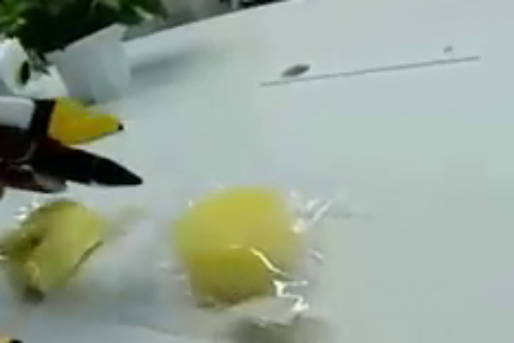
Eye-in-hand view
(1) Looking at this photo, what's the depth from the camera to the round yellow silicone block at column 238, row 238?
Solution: 10.8 inches
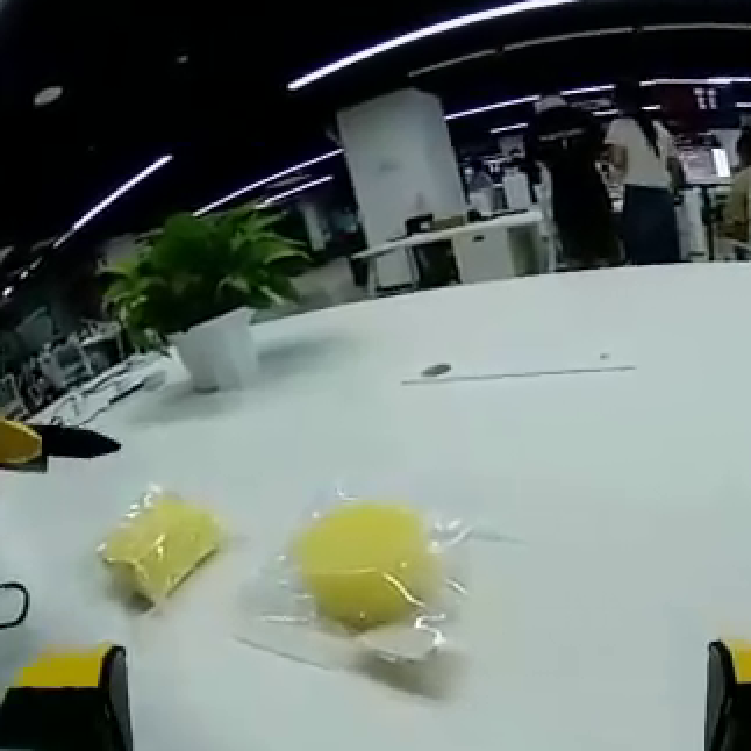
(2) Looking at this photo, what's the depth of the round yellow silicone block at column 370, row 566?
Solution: 10.2 inches
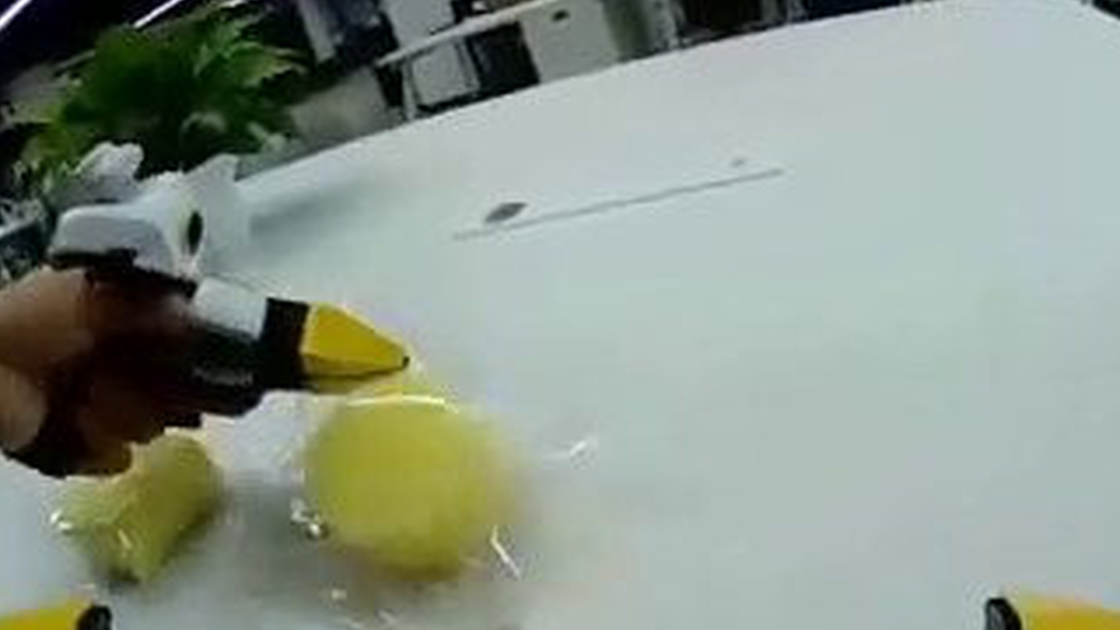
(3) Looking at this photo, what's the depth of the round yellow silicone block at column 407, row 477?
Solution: 11.2 inches
